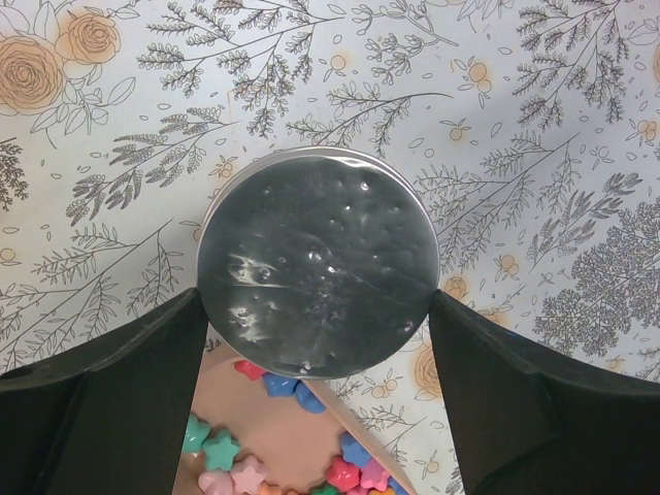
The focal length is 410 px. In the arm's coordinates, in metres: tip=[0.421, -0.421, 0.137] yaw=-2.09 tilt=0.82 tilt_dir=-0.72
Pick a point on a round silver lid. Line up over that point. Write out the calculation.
Round silver lid: pixel (320, 268)
Where the gripper would land: (318, 300)
Gap right in the image ≈ -0.002 m
Gap up in the image ≈ 0.013 m
Image right, in the arm's axes = (cos(yaw), sin(yaw)) = (cos(-2.09), sin(-2.09)) = (-0.496, -0.868)
Image up, in the arm's axes = (-sin(yaw), cos(yaw)) = (0.868, -0.496)
Move = gap right · image right + gap up · image up = -0.002 · (-0.496, -0.868) + 0.013 · (0.868, -0.496) = (0.012, -0.005) m
Goal = tip + move = (0.421, -0.421) + (0.012, -0.005) = (0.433, -0.426) m
Length of the move = √(0.012² + (-0.005)²) = 0.013 m
Lined up before the move (within 0.02 m)? 0.013 < 0.02, so yes
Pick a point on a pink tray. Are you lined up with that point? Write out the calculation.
Pink tray: pixel (294, 440)
Where the gripper would land: (318, 300)
Gap right in the image ≈ 0.007 m, after correcting for the viewing angle (in raw pixels, the point is left of the landing spot)
Gap up in the image ≈ -0.117 m
Image right, in the arm's axes = (cos(yaw), sin(yaw)) = (cos(-2.09), sin(-2.09)) = (-0.496, -0.868)
Image up, in the arm's axes = (-sin(yaw), cos(yaw)) = (0.868, -0.496)
Move = gap right · image right + gap up · image up = 0.007 · (-0.496, -0.868) + (-0.117) · (0.868, -0.496) = (-0.105, 0.052) m
Goal = tip + move = (0.421, -0.421) + (-0.105, 0.052) = (0.316, -0.369) m
Length of the move = √((-0.105)² + 0.052²) = 0.117 m
Lined up (within 0.02 m)? 0.117 ≥ 0.02, so no
